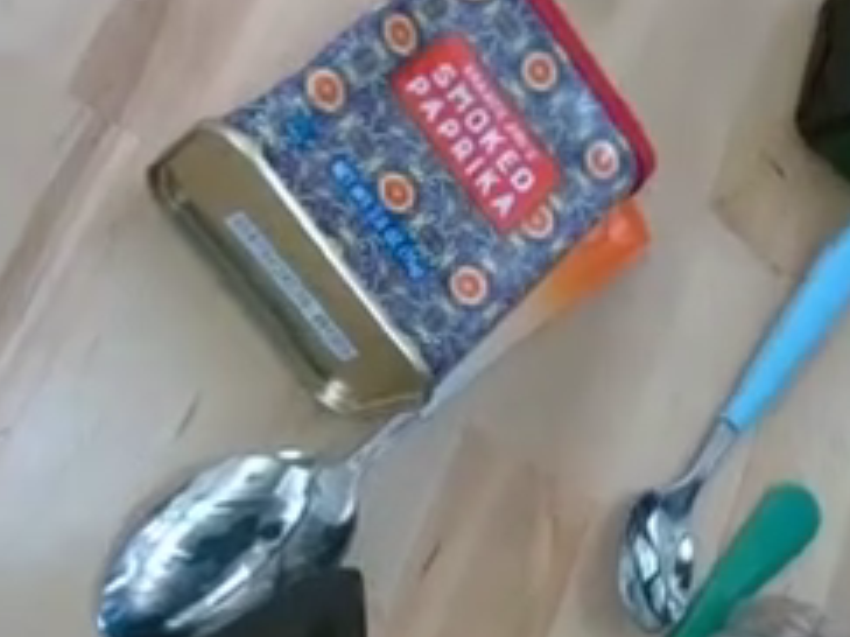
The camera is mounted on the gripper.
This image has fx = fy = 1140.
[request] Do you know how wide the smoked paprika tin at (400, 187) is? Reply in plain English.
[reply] A grasp on the smoked paprika tin at (400, 187) requires a jaw opening of about 0.06m.
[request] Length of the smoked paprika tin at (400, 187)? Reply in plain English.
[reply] A ruler laid along the smoked paprika tin at (400, 187) would read about 0.09m.
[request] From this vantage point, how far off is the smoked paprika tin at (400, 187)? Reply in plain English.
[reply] The image puts the smoked paprika tin at (400, 187) at a depth of 0.21m.
